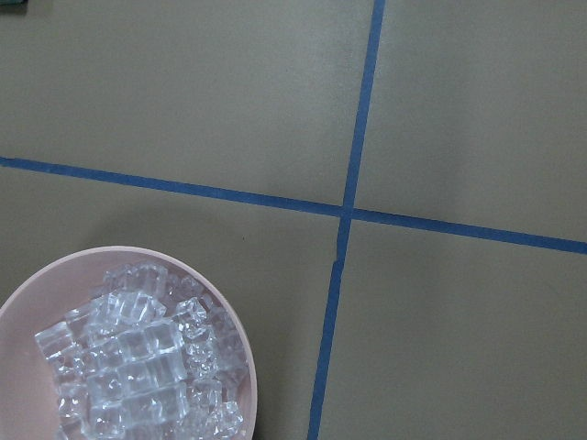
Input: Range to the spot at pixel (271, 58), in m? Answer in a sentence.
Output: I'd estimate 0.407 meters.
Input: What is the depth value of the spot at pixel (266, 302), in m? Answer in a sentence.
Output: The camera is 0.383 meters from the spot at pixel (266, 302).
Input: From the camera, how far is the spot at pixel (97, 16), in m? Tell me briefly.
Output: 0.427 meters, roughly.
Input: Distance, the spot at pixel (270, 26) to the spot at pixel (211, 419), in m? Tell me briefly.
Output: Looks like 0.354 meters.
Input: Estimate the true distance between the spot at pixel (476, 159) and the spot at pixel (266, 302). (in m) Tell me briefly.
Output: Roughly 0.229 meters in a straight line.
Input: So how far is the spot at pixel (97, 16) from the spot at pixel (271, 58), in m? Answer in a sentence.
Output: It comes to 0.185 meters.
